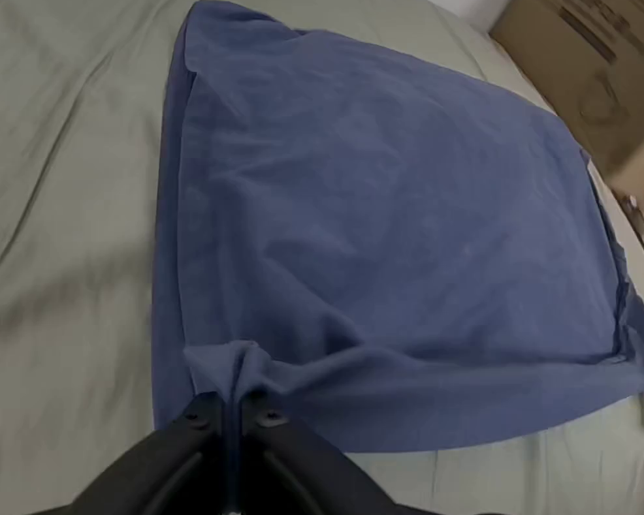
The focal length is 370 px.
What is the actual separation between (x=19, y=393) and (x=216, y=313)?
0.305 feet

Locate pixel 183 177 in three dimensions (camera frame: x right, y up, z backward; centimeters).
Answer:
(-7.4, 4.4, -18.9)

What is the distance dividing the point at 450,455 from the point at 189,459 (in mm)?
166

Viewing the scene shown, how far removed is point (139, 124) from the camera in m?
0.203

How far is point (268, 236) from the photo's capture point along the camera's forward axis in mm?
178

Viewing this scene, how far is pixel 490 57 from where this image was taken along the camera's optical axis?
72.9cm

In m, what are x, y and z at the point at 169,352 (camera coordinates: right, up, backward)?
(-0.063, -0.041, -0.144)

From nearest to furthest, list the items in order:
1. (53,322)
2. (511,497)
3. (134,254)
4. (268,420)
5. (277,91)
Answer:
(268,420) < (53,322) < (134,254) < (511,497) < (277,91)

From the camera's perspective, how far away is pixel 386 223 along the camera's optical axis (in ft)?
0.704

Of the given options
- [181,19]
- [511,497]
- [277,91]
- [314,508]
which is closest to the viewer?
[314,508]

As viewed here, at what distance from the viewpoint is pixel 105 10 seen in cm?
26.0

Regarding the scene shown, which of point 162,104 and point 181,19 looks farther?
point 181,19

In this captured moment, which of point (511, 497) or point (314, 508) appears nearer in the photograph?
point (314, 508)

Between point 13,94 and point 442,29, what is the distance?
781mm

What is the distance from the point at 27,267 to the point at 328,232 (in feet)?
0.501

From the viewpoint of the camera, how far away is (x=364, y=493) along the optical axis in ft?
0.209

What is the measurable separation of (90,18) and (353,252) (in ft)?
1.019

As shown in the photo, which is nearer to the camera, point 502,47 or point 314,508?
point 314,508

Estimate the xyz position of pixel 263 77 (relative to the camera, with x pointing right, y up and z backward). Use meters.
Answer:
(-0.037, 0.130, -0.246)

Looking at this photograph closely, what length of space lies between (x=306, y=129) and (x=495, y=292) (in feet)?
0.513

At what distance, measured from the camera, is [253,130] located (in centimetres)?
21.9

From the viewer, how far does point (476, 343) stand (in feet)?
0.650

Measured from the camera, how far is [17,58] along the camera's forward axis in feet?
0.616
